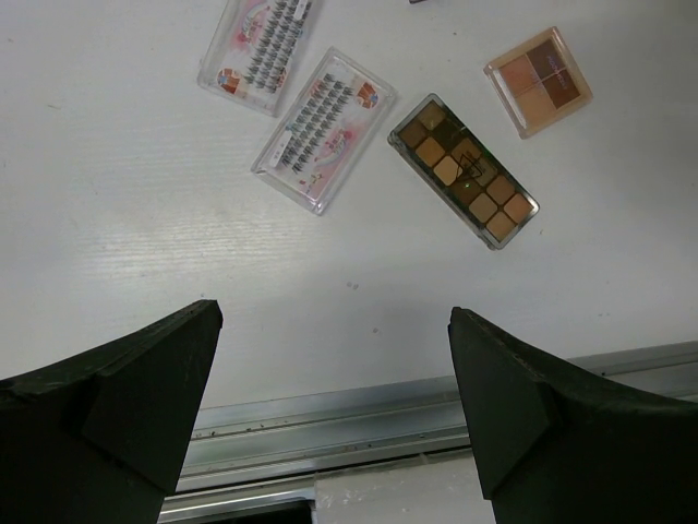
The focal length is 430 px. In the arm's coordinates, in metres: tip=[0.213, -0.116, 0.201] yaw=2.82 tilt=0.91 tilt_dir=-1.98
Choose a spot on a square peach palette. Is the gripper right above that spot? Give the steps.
Square peach palette: pixel (541, 86)
Spot straight below the gripper: (315, 292)
Offset right in the image ~ 0.186 m
Offset up in the image ~ 0.172 m
Image right, in the arm's axes = (cos(yaw), sin(yaw)) = (cos(2.82), sin(2.82)) = (-0.949, 0.316)
Image up, in the arm's axes = (-sin(yaw), cos(yaw)) = (-0.316, -0.949)
Move = offset right * image right + offset up * image up = 0.186 * (-0.949, 0.316) + 0.172 * (-0.316, -0.949) = (-0.231, -0.104) m
Goal = tip + move = (0.213, -0.116) + (-0.231, -0.104) = (-0.018, -0.220) m
Length of the move = sqrt((-0.231)**2 + (-0.104)**2) = 0.253 m
Lined up (within 0.02 m)? 0.253 >= 0.02, so no
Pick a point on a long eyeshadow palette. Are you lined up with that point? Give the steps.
Long eyeshadow palette: pixel (432, 139)
Spot straight below the gripper: (315, 292)
Offset right in the image ~ 0.094 m
Offset up in the image ~ 0.124 m
Image right, in the arm's axes = (cos(yaw), sin(yaw)) = (cos(2.82), sin(2.82)) = (-0.949, 0.316)
Image up, in the arm's axes = (-sin(yaw), cos(yaw)) = (-0.316, -0.949)
Move = offset right * image right + offset up * image up = 0.094 * (-0.949, 0.316) + 0.124 * (-0.316, -0.949) = (-0.128, -0.088) m
Goal = tip + move = (0.213, -0.116) + (-0.128, -0.088) = (0.085, -0.204) m
Length of the move = sqrt((-0.128)**2 + (-0.088)**2) = 0.155 m
Lined up (within 0.02 m)? 0.155 >= 0.02, so no
